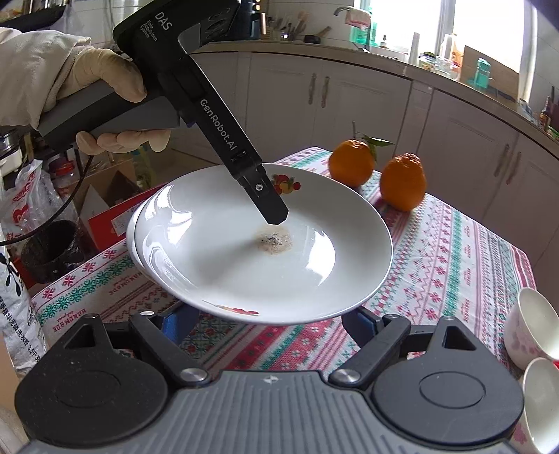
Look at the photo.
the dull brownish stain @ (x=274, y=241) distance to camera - 0.186 meters.
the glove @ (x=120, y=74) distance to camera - 0.125 meters.
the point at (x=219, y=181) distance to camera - 0.208 meters.
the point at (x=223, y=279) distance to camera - 0.156 meters.
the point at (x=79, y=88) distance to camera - 0.136 meters.
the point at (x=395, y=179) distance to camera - 0.366 meters.
